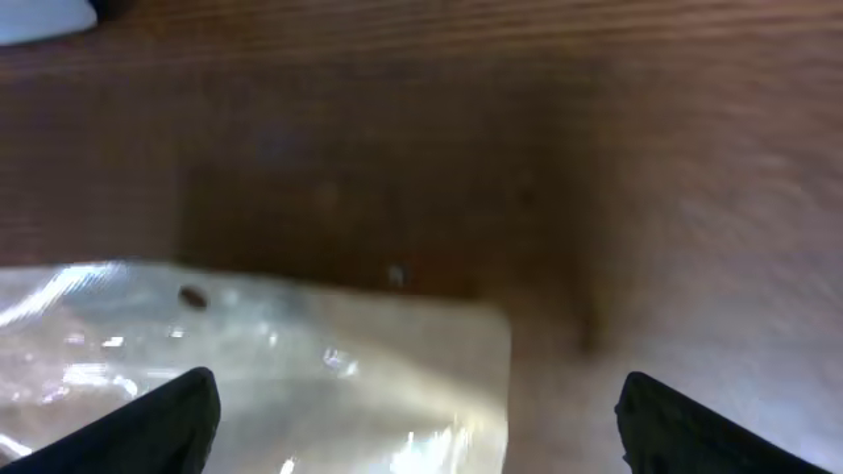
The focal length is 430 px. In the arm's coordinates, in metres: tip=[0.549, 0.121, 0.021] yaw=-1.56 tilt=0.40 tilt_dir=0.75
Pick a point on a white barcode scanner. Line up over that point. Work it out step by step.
White barcode scanner: at (69, 20)
Going straight down, the gripper lands at: (442, 349)
Offset right in the image ≈ -0.120 m
Offset up in the image ≈ 0.095 m
Image right, in the arm's axes = (cos(yaw), sin(yaw)) = (cos(-1.56), sin(-1.56)) = (0.011, -1.000)
Image up, in the arm's axes = (-sin(yaw), cos(yaw)) = (1.000, 0.011)
Move = offset right * image right + offset up * image up = -0.120 * (0.011, -1.000) + 0.095 * (1.000, 0.011) = (0.094, 0.121) m
Goal = tip + move = (0.549, 0.121) + (0.094, 0.121) = (0.643, 0.242) m
Distance to move = sqrt(0.094^2 + 0.121^2) = 0.153 m
Already lined up (within 0.02 m)? 0.153 >= 0.02, so no
